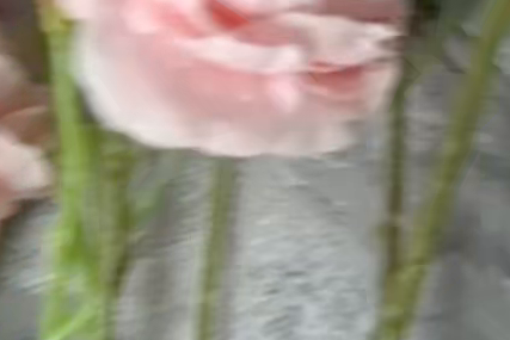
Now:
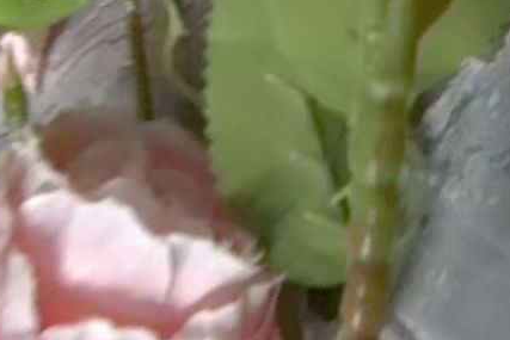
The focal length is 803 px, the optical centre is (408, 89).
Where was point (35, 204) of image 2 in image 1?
out of view
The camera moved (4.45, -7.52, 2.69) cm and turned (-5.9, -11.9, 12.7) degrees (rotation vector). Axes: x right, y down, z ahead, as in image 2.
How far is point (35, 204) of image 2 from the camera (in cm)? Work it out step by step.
Same point in image 1: out of view, so can't triangulate
Estimated depth ≈ 11.6 cm
